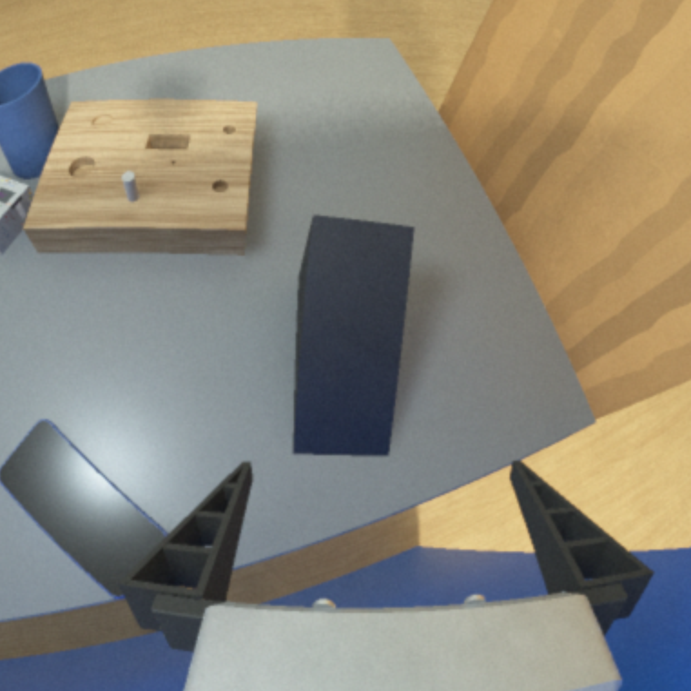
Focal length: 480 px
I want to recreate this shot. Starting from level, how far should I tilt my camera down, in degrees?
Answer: 66°.
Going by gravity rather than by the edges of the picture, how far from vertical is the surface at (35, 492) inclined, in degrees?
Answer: 90°.
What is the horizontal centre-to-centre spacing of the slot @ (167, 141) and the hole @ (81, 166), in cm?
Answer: 8.5 cm.
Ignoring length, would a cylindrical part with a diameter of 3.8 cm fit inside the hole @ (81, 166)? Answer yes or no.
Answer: No.
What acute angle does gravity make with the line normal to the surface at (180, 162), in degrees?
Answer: 0°.
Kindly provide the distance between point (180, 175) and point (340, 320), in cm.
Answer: 19.8 cm.
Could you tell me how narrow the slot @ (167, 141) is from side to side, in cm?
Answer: 2.0 cm.
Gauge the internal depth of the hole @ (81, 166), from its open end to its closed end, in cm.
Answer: 1.2 cm.
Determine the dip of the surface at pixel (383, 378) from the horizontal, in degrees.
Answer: 31°.
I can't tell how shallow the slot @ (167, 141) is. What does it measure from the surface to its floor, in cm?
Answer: 2.0 cm.
